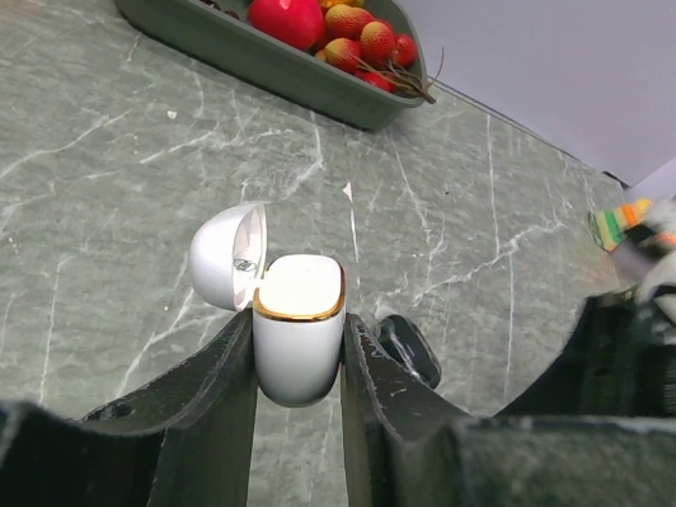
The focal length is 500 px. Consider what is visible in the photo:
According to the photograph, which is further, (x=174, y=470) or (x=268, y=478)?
(x=268, y=478)

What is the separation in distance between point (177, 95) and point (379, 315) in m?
0.27

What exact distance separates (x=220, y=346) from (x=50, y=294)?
0.760 ft

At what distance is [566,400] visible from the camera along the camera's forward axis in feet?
0.96

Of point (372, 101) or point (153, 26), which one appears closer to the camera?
point (153, 26)

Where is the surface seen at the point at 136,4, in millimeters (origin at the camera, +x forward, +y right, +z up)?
(439, -180, 222)

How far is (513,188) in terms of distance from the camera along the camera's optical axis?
68.5 cm

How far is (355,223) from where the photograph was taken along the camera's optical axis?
1.551 ft

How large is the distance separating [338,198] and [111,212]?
0.692 ft

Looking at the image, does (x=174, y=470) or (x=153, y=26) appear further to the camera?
(x=153, y=26)

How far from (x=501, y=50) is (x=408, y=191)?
346mm

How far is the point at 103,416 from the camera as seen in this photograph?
0.07 m

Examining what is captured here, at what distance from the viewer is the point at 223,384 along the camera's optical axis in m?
0.09

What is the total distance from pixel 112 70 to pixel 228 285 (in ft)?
1.24

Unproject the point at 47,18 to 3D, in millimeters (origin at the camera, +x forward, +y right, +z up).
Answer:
(415, -247, 200)

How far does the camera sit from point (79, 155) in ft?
1.17

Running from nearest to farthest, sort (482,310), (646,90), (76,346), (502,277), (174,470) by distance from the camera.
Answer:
(174,470), (76,346), (482,310), (502,277), (646,90)

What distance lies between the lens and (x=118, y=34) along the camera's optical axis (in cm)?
44.9

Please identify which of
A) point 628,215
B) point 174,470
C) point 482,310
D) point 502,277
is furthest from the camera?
point 628,215

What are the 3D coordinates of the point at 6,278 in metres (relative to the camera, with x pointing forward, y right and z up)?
(0.283, -0.194, -0.015)

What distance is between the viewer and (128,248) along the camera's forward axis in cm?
33.5

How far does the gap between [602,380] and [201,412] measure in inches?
10.33

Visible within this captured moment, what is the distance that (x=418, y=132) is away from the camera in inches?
24.93
